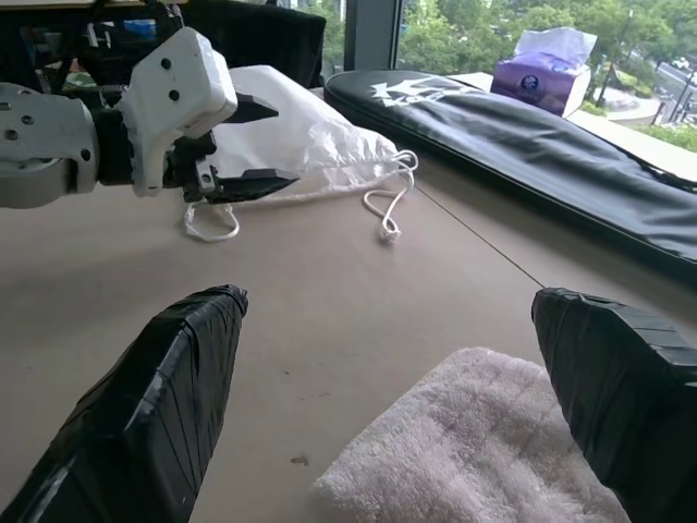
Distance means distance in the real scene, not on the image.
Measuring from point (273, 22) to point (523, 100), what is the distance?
535 millimetres

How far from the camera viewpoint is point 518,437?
7.00 inches

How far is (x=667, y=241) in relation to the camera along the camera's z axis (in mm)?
315

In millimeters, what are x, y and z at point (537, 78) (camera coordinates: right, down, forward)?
(266, -258, 579)

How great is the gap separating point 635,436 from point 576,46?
2.227 feet

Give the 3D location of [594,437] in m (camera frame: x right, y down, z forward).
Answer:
(0.046, 0.031, 0.078)

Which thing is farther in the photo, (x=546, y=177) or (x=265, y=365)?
(x=546, y=177)

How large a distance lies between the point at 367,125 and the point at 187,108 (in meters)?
0.332

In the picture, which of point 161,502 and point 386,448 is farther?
point 386,448

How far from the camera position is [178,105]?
23.5cm

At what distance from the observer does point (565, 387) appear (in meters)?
0.088

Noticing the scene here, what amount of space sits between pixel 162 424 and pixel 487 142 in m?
0.463

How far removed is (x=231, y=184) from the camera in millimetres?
317

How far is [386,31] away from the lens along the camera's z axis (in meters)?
1.214

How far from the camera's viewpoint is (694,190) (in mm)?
365

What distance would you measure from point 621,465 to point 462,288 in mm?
244

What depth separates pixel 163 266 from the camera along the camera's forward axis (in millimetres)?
313

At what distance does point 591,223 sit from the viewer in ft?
1.134

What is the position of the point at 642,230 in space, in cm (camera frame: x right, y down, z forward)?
(23.0, -2.8, 32.5)

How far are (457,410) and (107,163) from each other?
248 mm

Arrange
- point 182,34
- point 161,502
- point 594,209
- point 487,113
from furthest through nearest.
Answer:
1. point 487,113
2. point 594,209
3. point 182,34
4. point 161,502

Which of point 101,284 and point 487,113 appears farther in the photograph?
point 487,113

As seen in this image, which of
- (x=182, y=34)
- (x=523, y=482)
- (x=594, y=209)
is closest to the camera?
(x=523, y=482)
